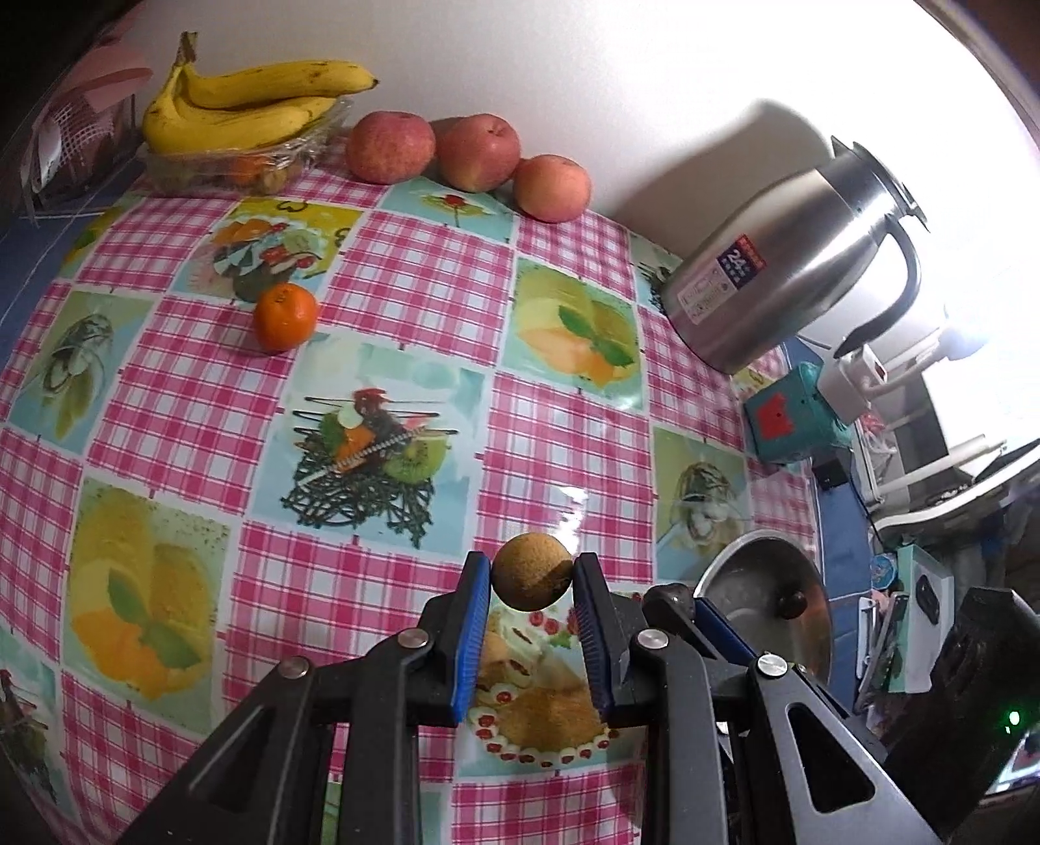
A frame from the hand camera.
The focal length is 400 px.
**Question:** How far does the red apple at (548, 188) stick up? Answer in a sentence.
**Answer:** The red apple at (548, 188) stands 5.7cm high.

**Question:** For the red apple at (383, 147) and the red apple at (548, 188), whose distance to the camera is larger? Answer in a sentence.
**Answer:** In this photo, of the red apple at (383, 147) and the red apple at (548, 188), the more distant one is the red apple at (548, 188).

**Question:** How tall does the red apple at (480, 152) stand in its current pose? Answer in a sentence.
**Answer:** The red apple at (480, 152) stands 6.2cm high.

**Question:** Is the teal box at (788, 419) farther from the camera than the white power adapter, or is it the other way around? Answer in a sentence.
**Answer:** Ranking the teal box at (788, 419) and the white power adapter by depth, the farther comes out as the teal box.

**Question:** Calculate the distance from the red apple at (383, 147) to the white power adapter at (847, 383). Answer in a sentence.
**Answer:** Between the red apple at (383, 147) and the white power adapter at (847, 383), the distance is 42.5cm.

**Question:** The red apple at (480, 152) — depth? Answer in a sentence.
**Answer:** Along the camera's viewing axis, the red apple at (480, 152) is 26.9cm out.

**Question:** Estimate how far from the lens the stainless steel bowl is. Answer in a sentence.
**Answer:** The z-distance from the camera to the stainless steel bowl is 29.1cm.

